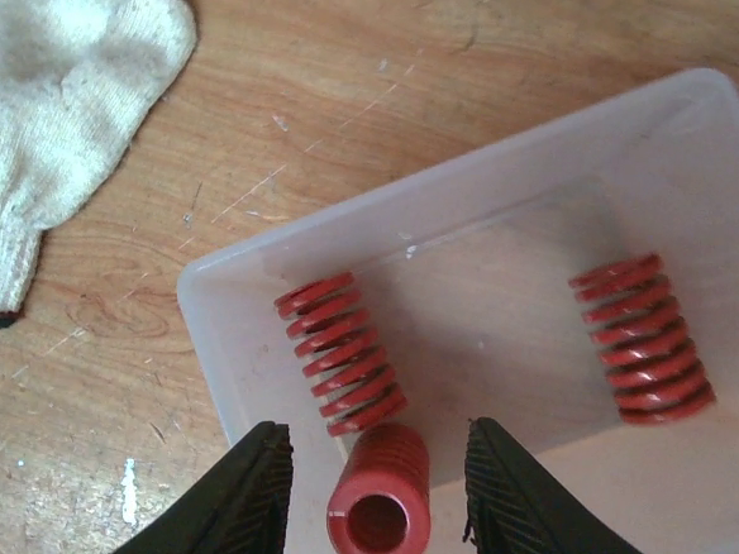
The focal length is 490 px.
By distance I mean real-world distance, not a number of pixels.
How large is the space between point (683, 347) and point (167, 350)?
188 millimetres

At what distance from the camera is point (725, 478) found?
0.574ft

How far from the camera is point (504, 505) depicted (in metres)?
0.069

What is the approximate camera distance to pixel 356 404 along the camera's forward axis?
16.2 cm

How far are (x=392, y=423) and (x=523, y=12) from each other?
0.165m

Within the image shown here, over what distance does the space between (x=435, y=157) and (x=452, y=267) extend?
4.3cm

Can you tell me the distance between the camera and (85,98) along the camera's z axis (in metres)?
0.191

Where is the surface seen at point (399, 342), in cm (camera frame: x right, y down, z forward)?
(1.1, 2.5, 19.0)

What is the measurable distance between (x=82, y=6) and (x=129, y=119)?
5.2 centimetres

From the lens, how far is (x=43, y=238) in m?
0.209

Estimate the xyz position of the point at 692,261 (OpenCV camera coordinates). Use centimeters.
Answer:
(9.6, -0.5, 14.4)

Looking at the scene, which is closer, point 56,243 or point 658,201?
point 658,201

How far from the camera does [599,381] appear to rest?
0.180 meters

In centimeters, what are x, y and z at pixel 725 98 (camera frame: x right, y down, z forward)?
(8.3, -4.2, 11.2)

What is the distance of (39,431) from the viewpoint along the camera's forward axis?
208 mm

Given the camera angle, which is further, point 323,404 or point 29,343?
point 29,343

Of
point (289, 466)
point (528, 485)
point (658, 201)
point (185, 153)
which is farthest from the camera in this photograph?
point (185, 153)

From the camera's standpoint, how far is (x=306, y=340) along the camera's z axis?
166 millimetres

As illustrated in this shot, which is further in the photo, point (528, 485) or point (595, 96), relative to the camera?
point (595, 96)

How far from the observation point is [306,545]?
14.5cm

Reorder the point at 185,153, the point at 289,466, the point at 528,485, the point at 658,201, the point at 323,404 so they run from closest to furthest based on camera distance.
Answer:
the point at 528,485 < the point at 289,466 < the point at 658,201 < the point at 323,404 < the point at 185,153

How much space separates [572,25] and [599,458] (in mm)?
164

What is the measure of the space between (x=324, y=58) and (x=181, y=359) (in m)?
0.135
